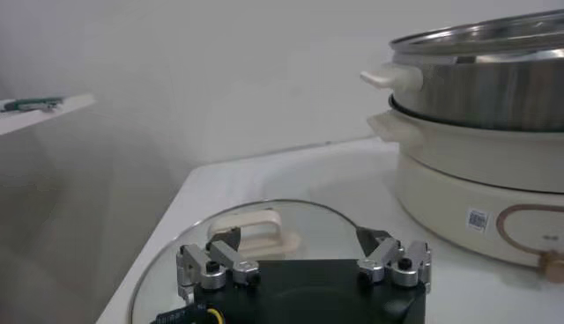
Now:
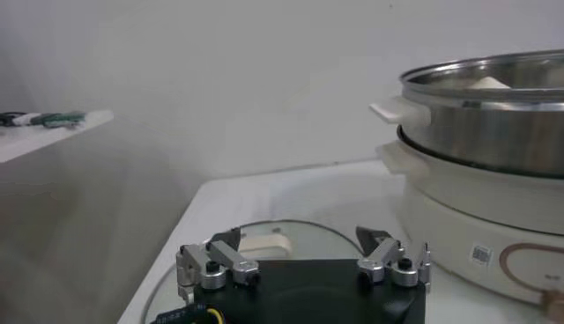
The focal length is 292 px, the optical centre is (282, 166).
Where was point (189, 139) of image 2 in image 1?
[177, 124]
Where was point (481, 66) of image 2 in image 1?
[473, 32]
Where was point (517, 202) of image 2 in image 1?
[515, 161]
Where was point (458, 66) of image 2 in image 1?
[450, 33]
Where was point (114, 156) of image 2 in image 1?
[99, 144]
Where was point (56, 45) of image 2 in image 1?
[30, 27]
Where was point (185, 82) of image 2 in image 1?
[169, 64]
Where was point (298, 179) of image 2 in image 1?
[290, 160]
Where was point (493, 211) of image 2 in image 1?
[490, 173]
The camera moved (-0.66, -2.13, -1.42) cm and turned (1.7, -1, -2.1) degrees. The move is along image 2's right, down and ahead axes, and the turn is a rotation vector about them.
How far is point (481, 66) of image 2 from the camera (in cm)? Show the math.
Match in image 1: (473, 32)
Lens distortion: small
Without the rotation = (473, 32) rotated by (-1.7, 1, 2.1) degrees = (483, 48)
Shift in y = 48 - 66 = -18 px
Pixels from centre = 48 - 166 = -118 px
Depth = (focal length * move down - pixels from centre * move ahead) / shift = (292 * (-2.13) - (-118) * (-1.42)) / (-18) = (-621.96 - 167.56) / (-18) = -789.52 / (-18) = 43.9 cm
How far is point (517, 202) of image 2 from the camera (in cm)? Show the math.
Match in image 1: (515, 161)
Lens distortion: small
Without the rotation = (515, 161) rotated by (-1.7, 1, 2.1) degrees = (523, 178)
Shift in y = 178 - 202 = -24 px
Pixels from centre = 178 - 166 = 12 px
Depth = (focal length * move down - pixels from centre * move ahead) / shift = (292 * (-2.13) - 12 * (-1.42)) / (-24) = (-621.96 - (-17.04)) / (-24) = -604.92 / (-24) = 25.2 cm
